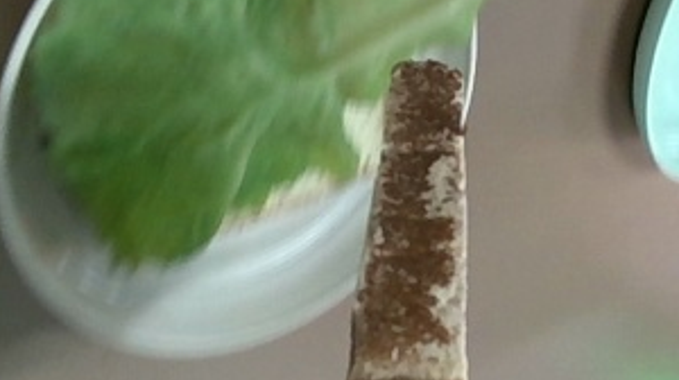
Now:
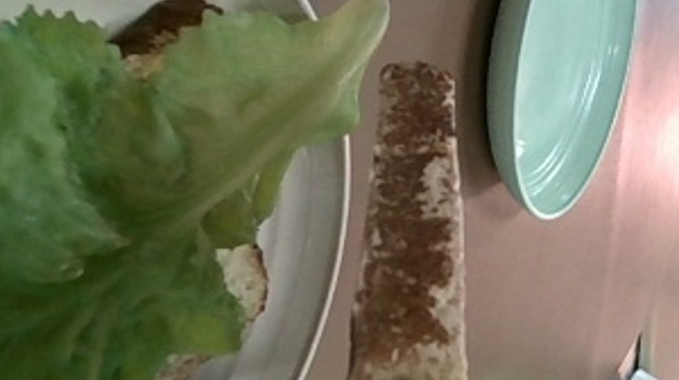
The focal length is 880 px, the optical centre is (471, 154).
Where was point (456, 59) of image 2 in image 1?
[608, 23]
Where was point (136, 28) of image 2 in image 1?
out of view
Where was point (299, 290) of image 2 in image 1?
hidden
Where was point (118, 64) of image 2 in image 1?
out of view
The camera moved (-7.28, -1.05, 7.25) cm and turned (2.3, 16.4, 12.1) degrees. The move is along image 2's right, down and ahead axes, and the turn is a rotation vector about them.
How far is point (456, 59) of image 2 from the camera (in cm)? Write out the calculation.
In image 1: (608, 23)
Lens distortion: small
With the camera's turn undone = (608, 23) rotated by (-2.3, -16.4, -12.1) degrees = (329, 60)
Parallax in x = 329 - 456 = -127 px
Pixels from centre = 329 - 471 = -142 px
Depth = (focal length * move right - pixels from centre * move ahead) / parallax = (880 * (-7.28) - (-142) * 7.25) / (-127) = (-6406.4 - (-1029.5)) / (-127) = -5376.9 / (-127) = 42.3 cm
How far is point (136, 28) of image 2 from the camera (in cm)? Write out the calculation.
In image 1: out of view, so can't triangulate
Estimated depth ≈ 23.4 cm
